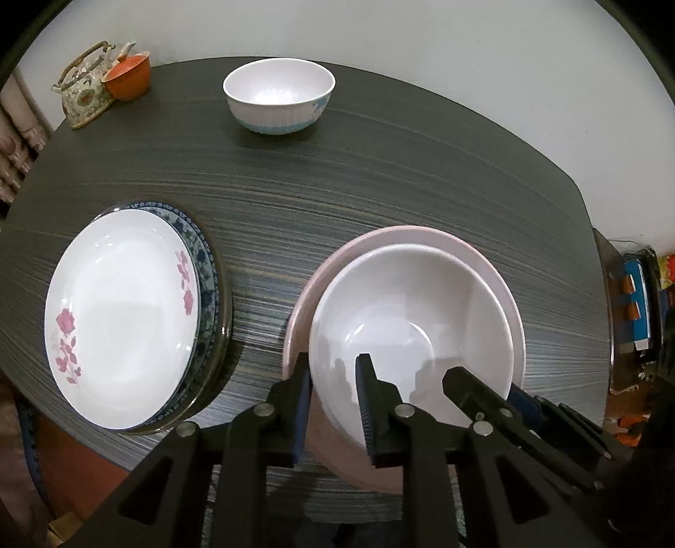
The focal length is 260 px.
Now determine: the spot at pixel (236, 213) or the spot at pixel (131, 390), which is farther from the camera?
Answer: the spot at pixel (236, 213)
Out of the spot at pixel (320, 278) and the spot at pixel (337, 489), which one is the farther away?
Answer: the spot at pixel (337, 489)
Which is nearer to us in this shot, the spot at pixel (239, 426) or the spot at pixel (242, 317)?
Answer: the spot at pixel (239, 426)
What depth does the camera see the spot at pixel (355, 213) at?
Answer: 22.3 cm
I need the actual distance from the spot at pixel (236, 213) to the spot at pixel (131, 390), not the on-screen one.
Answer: 17.0 cm
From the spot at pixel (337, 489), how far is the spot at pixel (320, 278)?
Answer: 16.3 cm
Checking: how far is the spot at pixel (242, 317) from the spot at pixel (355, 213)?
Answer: 13.0 cm
